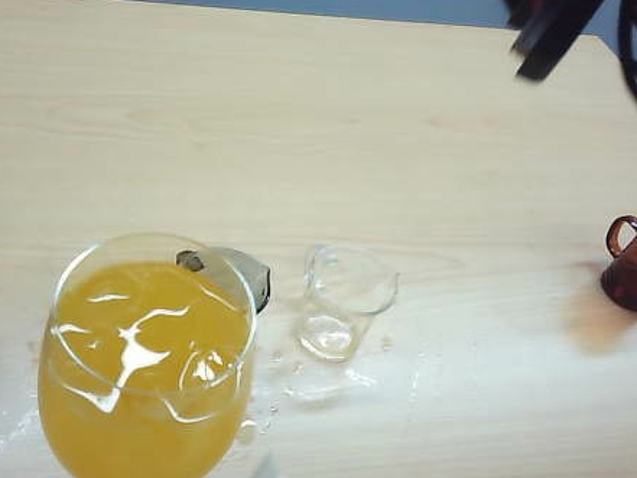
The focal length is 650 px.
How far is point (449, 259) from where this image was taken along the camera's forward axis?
559 mm

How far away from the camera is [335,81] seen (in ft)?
2.28

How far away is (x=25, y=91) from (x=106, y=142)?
0.09m

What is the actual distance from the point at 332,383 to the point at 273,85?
0.34 metres

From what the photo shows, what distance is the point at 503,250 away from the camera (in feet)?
1.92

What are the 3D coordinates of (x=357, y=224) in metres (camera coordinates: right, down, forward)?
(0.033, -0.012, 0.557)

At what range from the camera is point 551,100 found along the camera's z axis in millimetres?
788

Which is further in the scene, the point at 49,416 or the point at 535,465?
the point at 535,465

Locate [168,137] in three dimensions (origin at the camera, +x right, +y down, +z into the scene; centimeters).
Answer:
(-13.0, -8.8, 56.8)

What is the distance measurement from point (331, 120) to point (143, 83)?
181 mm

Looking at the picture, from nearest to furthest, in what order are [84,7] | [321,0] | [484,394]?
[484,394] < [84,7] < [321,0]

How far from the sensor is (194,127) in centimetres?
58.6

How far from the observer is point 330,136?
2.069 feet

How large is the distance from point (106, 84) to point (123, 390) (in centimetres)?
45.8

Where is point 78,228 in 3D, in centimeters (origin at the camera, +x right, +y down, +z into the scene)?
(-17.6, -0.8, 47.4)

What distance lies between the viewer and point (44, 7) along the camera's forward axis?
0.65 metres

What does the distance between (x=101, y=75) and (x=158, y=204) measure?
16.8cm

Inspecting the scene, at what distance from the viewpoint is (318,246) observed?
20.79 inches

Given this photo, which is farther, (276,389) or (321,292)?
(321,292)

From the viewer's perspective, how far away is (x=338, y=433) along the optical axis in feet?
1.37

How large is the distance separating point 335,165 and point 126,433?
428 millimetres

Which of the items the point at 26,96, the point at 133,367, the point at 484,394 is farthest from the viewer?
the point at 26,96

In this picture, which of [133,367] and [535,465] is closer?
[133,367]
